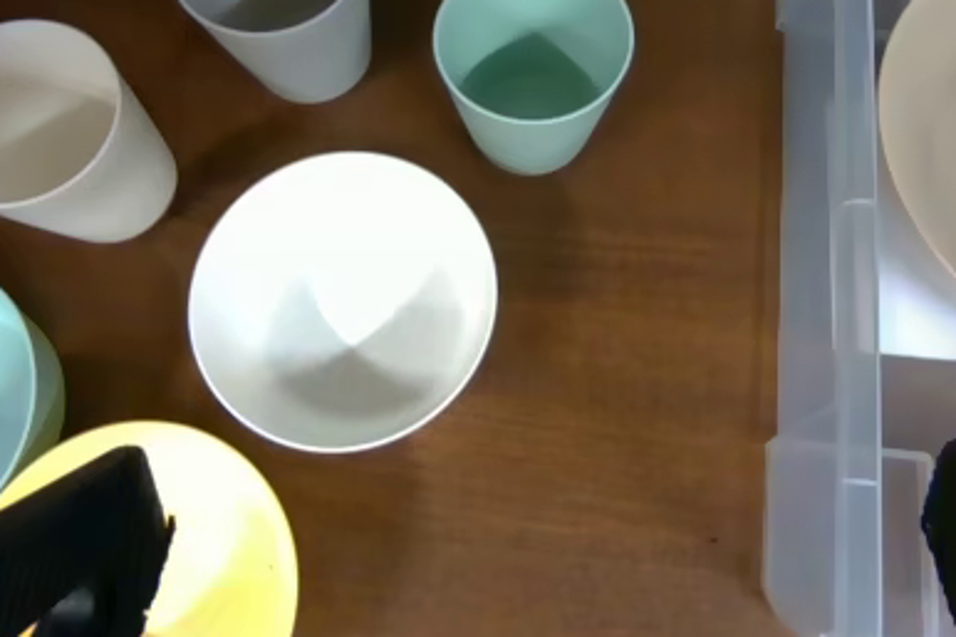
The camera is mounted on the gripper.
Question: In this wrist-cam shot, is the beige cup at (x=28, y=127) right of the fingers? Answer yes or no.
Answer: no

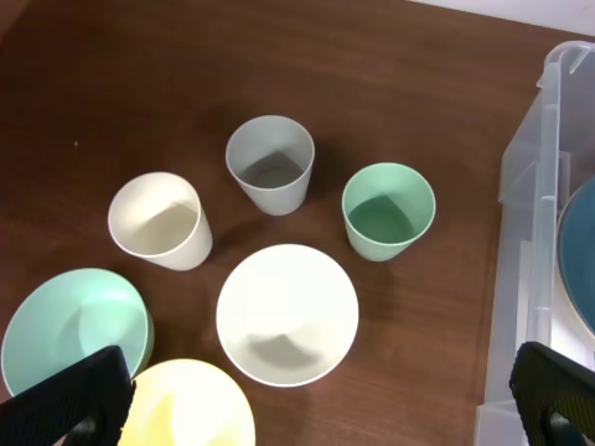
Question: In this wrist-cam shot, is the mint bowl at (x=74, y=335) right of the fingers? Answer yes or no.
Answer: no

